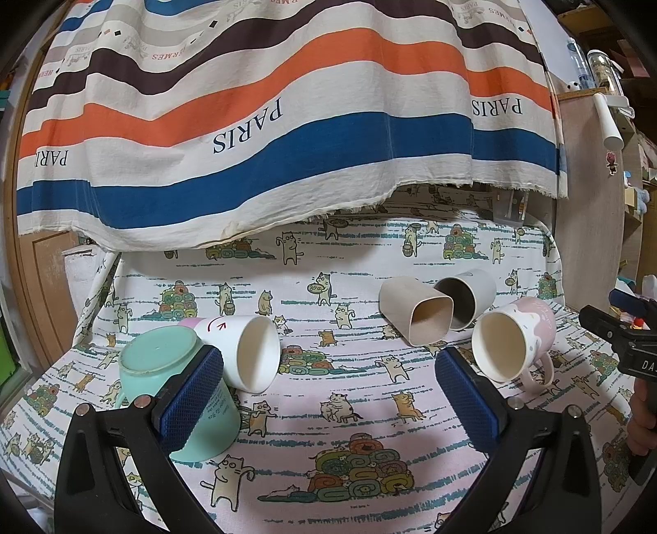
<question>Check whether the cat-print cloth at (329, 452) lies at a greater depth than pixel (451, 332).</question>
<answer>No</answer>
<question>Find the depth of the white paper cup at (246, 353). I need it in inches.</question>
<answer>Measured from the camera, the white paper cup at (246, 353) is 10.7 inches away.</answer>
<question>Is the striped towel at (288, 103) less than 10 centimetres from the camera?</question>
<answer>No</answer>
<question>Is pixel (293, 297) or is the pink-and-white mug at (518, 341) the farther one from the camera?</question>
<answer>Checking pixel (293, 297) against the pink-and-white mug at (518, 341), the farther from the camera turns out to be pixel (293, 297).</answer>
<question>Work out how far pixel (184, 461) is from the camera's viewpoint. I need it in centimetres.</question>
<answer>In this image, the depth of pixel (184, 461) is roughly 13.7 centimetres.</answer>
